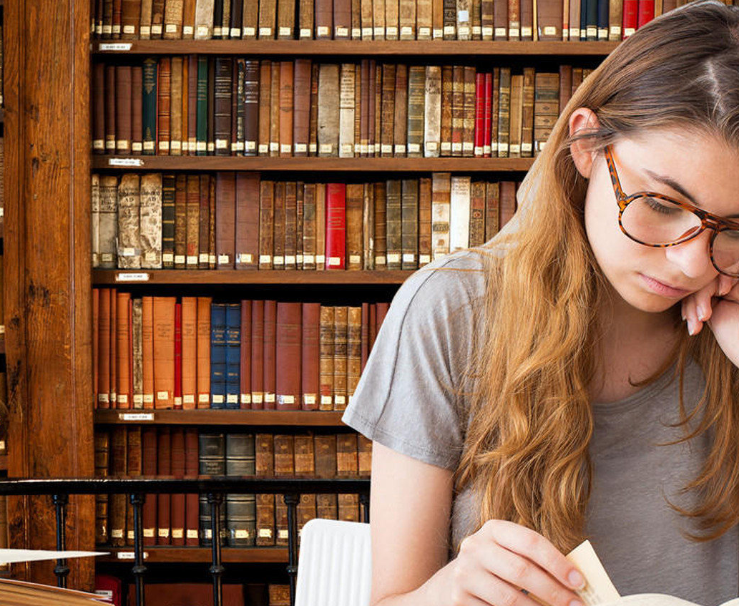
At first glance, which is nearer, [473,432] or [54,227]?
[473,432]

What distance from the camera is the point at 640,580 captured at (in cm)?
121

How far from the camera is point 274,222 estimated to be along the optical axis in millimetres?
3021

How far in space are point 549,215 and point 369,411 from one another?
1.02ft

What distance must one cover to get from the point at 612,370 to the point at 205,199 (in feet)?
6.38

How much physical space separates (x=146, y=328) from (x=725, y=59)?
2.17 m

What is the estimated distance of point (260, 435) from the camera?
3.04m

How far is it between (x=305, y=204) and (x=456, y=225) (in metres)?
0.42

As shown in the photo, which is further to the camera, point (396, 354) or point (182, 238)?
point (182, 238)

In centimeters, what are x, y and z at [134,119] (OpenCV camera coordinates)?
(-64, -50, 302)

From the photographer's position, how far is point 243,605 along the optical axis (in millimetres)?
3029

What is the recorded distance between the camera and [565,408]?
46.0 inches

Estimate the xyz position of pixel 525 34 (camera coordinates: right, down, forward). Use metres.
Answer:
(0.43, -0.73, 2.93)

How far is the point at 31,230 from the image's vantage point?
2925 millimetres

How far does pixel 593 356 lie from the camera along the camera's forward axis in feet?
4.07

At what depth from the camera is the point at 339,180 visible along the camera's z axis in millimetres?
3116

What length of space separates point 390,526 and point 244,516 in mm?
1914

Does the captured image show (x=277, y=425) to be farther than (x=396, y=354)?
Yes

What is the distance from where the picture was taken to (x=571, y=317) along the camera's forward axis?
120 cm

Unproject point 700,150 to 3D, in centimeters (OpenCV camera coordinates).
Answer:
(33, -15, 107)

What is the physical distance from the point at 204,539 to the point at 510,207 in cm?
123
